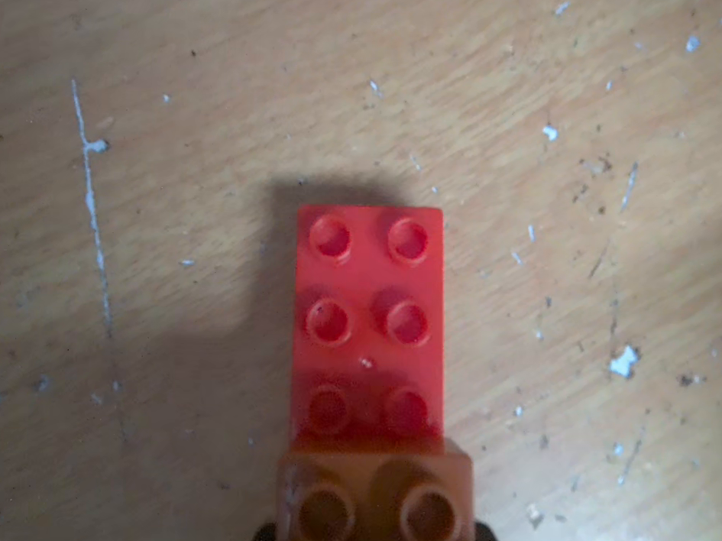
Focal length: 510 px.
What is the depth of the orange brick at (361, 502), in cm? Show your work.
Real span ~ 3.0 cm
Opposite edges: (277, 502), (472, 504)
Span in pixels = sqrt((472 - 277)**2 + (504 - 502)**2) = 195 px
Depth = focal length * real span / span in pixels = 510 * 3.0 / 195 = 7.8 cm
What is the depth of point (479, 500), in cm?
11.9
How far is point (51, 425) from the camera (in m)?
0.12
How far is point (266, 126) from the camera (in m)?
0.13
